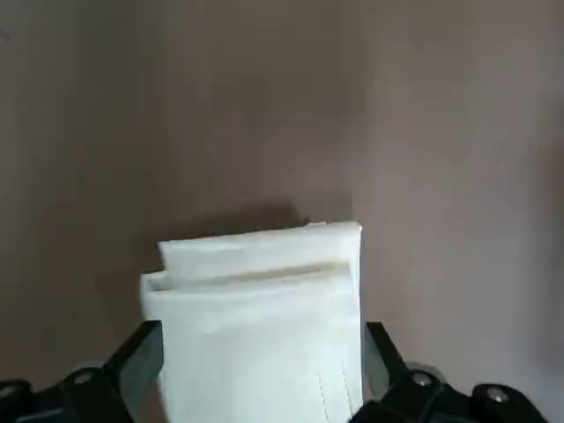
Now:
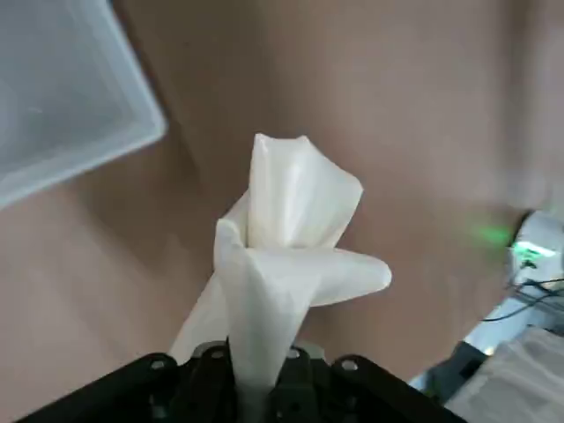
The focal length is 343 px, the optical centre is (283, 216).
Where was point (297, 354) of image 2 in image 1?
on the gripper
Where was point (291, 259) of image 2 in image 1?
moved
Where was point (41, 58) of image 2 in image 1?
out of view
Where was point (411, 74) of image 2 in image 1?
[397, 197]
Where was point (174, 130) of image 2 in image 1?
out of view
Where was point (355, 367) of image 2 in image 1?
on the gripper
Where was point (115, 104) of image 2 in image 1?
out of view
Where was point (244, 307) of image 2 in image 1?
moved
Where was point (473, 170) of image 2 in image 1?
[476, 364]
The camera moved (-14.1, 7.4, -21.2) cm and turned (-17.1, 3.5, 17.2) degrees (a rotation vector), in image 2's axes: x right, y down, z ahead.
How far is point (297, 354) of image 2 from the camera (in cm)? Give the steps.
Match in image 1: it moves with the camera, so can't triangulate
Depth ≈ 10.9 cm
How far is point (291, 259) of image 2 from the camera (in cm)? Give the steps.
Match in image 1: it moved, so can't triangulate
Depth ≈ 13.7 cm
